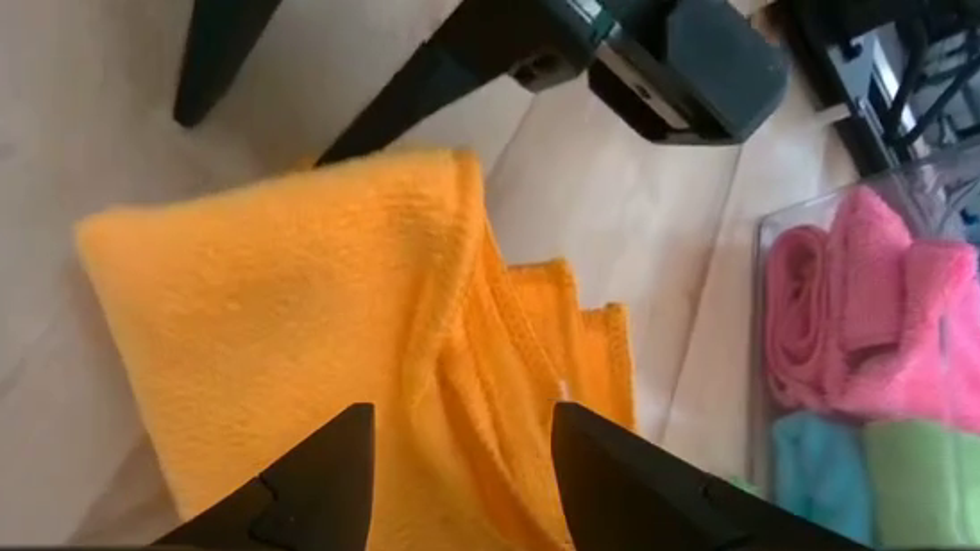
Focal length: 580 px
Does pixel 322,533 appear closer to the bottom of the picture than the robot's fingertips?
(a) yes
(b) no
(a) yes
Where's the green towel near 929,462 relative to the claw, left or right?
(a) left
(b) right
(b) right
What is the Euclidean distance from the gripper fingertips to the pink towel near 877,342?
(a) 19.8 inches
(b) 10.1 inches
(b) 10.1 inches
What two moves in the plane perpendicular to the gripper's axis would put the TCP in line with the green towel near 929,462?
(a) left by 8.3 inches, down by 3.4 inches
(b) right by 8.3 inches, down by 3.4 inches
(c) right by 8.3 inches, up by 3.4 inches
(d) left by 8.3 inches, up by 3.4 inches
(b) right by 8.3 inches, down by 3.4 inches
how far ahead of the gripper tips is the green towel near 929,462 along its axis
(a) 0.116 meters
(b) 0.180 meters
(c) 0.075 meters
(a) 0.116 meters
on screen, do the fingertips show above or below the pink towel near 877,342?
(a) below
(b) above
(a) below
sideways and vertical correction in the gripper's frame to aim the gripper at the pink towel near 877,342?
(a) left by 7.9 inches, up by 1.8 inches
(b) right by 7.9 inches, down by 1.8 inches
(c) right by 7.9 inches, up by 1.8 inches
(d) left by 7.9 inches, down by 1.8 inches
(b) right by 7.9 inches, down by 1.8 inches
